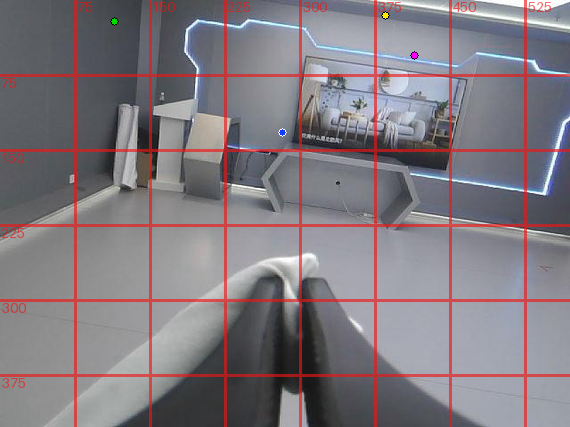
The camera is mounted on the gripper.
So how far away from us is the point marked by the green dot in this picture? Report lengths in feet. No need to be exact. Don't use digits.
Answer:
Fourteen feet
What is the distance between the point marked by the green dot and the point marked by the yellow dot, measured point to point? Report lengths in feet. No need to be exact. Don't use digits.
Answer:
Nine feet
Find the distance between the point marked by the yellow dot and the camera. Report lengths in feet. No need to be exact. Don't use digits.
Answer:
Fourteen feet
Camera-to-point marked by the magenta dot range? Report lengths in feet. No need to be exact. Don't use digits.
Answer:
Fifteen feet
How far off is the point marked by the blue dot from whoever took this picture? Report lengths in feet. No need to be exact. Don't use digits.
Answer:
Fifteen feet
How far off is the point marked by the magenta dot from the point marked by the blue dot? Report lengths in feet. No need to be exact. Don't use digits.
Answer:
Five feet
